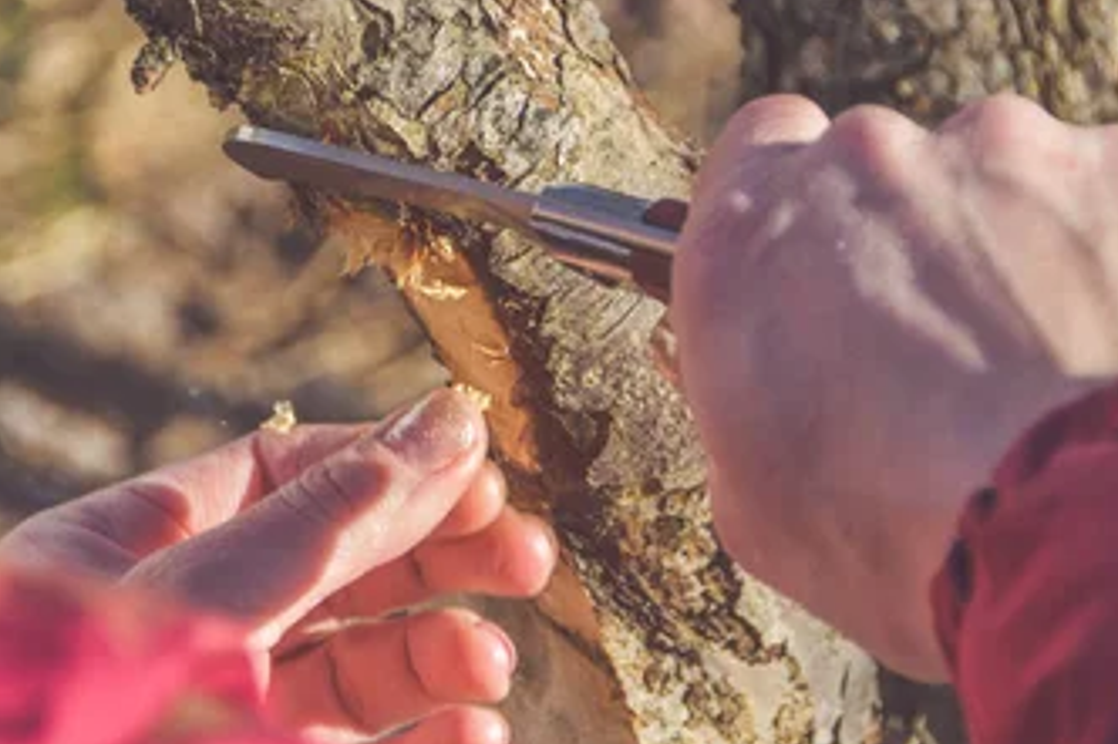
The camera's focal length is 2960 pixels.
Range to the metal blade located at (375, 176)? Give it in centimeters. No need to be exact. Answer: About 54 centimeters.
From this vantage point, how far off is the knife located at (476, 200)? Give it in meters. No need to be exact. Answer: About 0.53 meters.
